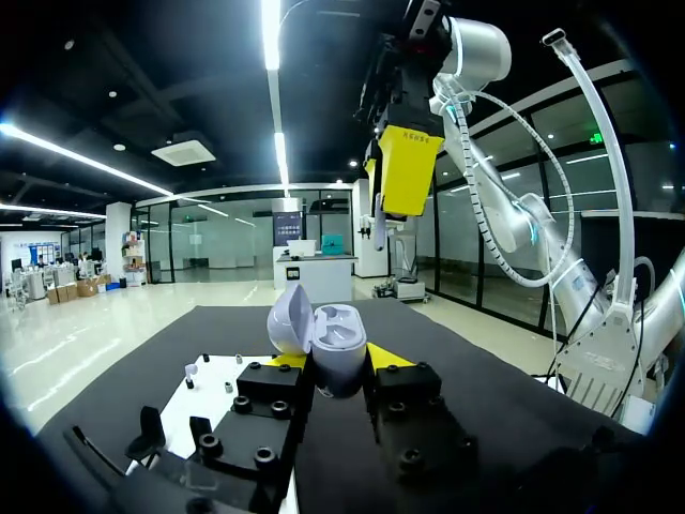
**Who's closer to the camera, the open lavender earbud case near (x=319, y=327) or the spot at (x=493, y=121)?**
the open lavender earbud case near (x=319, y=327)

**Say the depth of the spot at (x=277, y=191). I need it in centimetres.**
512.3 cm

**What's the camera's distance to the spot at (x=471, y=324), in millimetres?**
2022 mm

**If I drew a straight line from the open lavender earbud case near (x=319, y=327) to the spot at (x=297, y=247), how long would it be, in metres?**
2.739 m

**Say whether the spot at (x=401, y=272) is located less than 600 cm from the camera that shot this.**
yes

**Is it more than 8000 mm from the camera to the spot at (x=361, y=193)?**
no

